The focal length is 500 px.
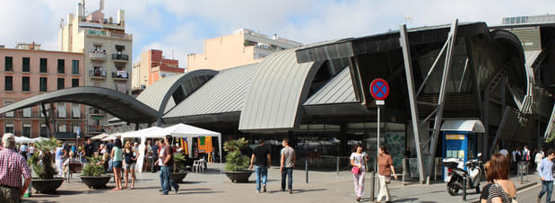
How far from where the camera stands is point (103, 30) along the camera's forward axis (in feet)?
230

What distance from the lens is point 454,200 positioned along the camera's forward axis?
45.9 feet

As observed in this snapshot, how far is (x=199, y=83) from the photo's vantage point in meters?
41.4

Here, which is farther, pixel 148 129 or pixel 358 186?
pixel 148 129

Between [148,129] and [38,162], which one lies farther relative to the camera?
[148,129]

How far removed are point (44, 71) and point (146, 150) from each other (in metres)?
42.4

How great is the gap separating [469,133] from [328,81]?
873 centimetres

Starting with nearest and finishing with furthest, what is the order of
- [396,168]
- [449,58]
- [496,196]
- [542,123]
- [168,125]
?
1. [496,196]
2. [449,58]
3. [396,168]
4. [168,125]
5. [542,123]

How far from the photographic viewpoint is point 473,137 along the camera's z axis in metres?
21.2

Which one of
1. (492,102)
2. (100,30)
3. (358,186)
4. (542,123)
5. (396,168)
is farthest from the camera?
(100,30)

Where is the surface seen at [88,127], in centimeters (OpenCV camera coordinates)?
(-2352, 329, 6269)

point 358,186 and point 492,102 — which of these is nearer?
point 358,186

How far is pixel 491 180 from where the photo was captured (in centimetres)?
586

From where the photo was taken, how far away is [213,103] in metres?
33.5

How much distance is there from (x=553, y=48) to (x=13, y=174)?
47059 millimetres

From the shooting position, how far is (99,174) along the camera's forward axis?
52.1 feet

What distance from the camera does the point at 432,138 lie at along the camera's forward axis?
1875cm

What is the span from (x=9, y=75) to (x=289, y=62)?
4392cm

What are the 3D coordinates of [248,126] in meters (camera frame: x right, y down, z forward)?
(-1.55, 1.33, 27.13)

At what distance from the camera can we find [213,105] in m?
33.1

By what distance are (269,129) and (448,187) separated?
12295mm

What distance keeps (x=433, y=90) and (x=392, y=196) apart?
1064 cm

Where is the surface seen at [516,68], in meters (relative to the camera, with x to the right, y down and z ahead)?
(14.33, -1.96, 29.81)
